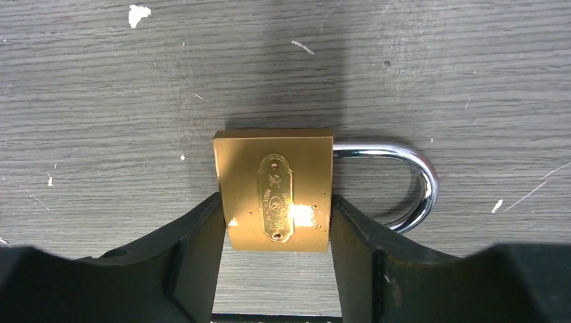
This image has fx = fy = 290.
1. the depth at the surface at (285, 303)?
about 7.7 inches
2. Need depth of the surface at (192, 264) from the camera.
about 3.4 inches
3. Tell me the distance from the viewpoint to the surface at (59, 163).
about 5.9 inches
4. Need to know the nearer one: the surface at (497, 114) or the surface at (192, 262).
the surface at (192, 262)
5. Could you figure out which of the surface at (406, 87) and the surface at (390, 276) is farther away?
the surface at (406, 87)
